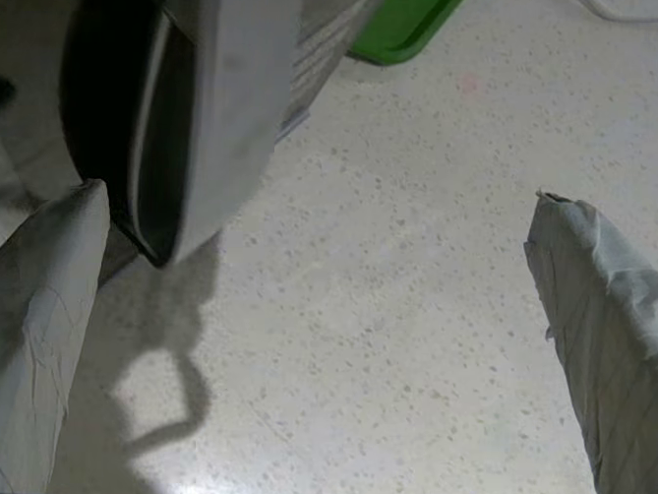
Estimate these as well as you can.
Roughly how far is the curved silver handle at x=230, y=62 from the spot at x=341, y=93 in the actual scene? 30.1 centimetres
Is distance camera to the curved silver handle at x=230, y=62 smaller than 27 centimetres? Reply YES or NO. YES
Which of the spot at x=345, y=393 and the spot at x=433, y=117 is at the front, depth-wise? the spot at x=345, y=393
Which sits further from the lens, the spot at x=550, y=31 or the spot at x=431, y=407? the spot at x=550, y=31
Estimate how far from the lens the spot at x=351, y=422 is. 35.5 centimetres
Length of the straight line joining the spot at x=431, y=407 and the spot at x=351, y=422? 5.0 centimetres
